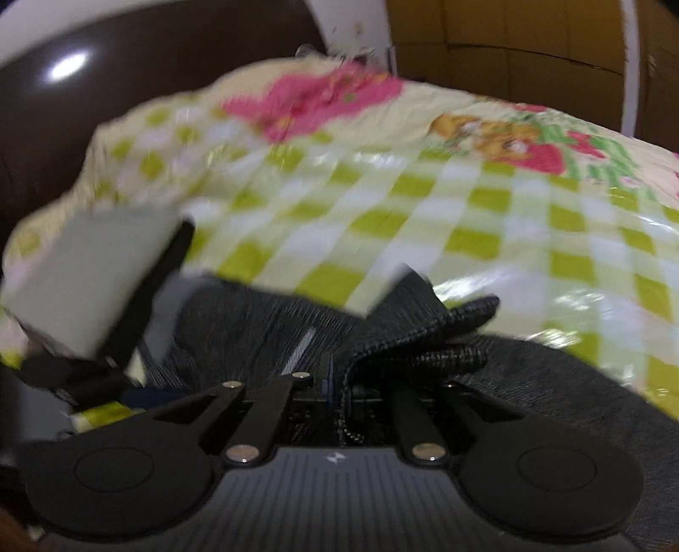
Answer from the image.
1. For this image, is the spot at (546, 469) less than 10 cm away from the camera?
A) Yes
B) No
A)
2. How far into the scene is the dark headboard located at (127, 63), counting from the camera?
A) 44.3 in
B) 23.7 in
B)
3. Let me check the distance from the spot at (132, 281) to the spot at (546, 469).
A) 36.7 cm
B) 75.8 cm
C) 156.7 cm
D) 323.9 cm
A)
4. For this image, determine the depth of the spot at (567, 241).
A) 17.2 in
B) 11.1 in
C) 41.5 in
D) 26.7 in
B)
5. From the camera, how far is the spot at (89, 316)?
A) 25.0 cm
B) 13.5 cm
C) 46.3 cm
A)
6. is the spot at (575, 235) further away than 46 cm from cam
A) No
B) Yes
A)
